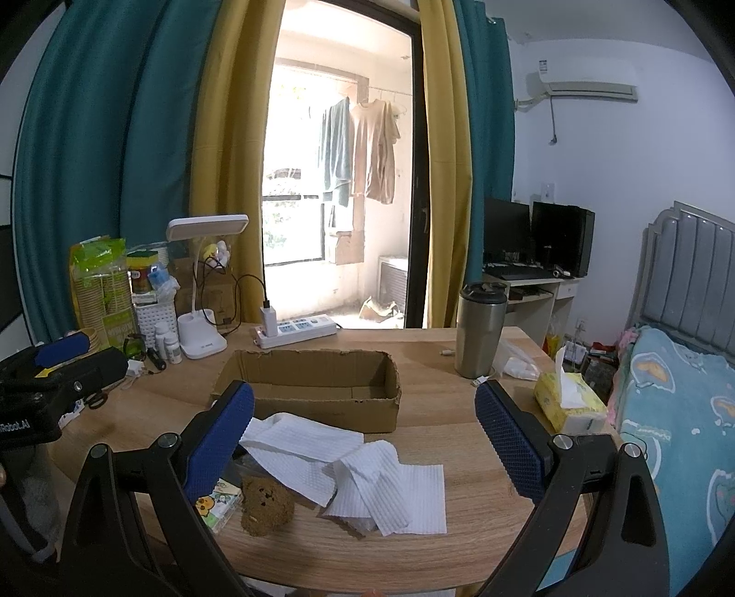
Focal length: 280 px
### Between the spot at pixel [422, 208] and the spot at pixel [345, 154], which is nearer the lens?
spot at pixel [422, 208]

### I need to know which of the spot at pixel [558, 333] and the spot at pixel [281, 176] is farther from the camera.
spot at pixel [281, 176]

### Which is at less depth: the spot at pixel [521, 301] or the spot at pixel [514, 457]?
spot at pixel [514, 457]

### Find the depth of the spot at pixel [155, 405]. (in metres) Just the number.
0.36

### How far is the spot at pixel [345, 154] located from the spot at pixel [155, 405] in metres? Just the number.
1.64

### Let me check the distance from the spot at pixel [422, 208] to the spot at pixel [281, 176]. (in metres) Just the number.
1.27

